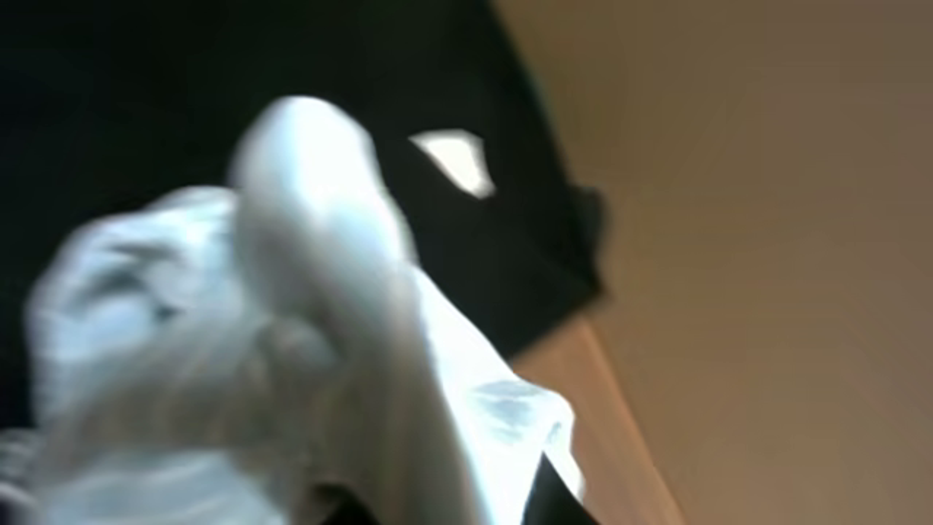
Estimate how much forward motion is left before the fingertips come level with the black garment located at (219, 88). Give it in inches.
3.6
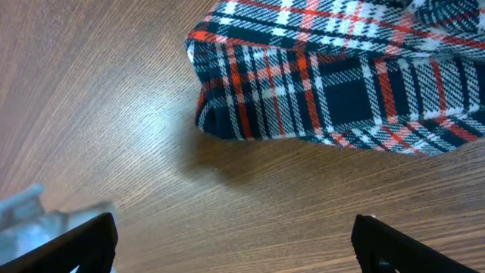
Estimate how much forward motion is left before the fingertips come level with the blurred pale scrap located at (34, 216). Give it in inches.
8.7
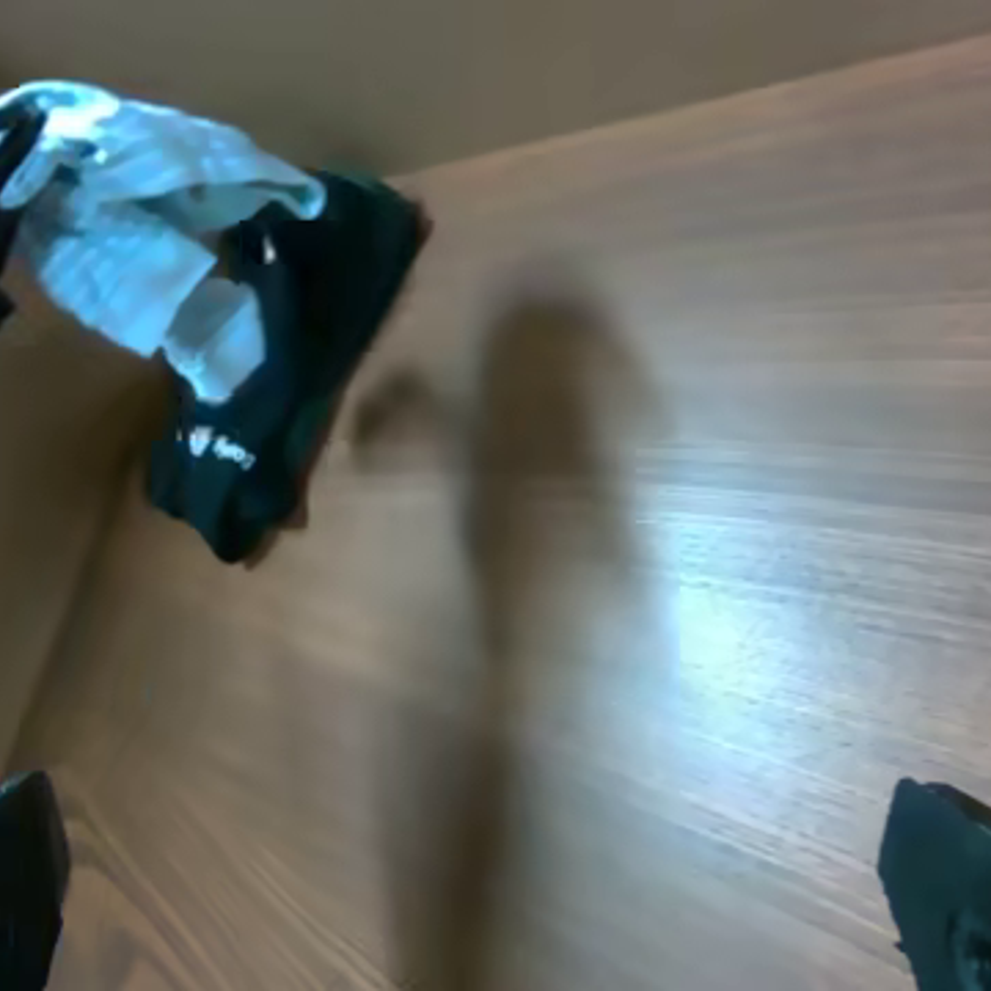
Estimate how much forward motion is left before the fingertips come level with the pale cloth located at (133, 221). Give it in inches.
15.1
